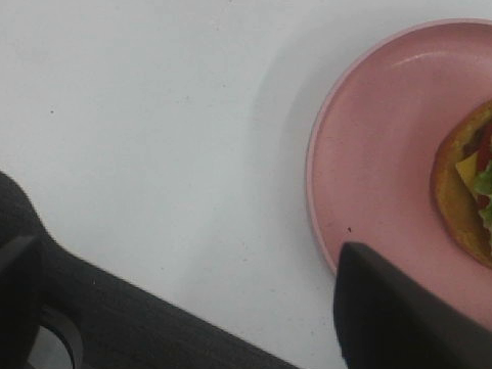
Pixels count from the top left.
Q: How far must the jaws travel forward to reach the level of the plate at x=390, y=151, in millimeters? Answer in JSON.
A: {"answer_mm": 193}
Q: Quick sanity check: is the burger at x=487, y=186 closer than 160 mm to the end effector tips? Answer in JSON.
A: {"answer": false}
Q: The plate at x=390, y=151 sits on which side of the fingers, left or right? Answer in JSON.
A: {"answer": "right"}
